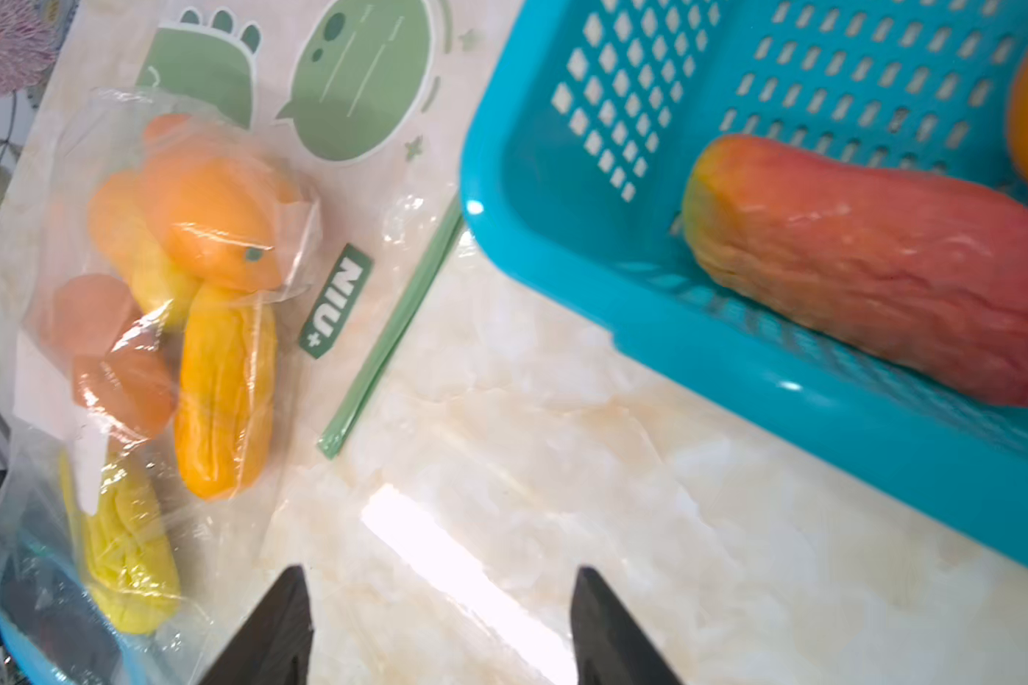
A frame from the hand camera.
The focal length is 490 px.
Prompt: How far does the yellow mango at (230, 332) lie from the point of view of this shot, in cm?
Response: About 26.1 centimetres

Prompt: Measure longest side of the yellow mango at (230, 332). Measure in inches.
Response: About 4.0 inches

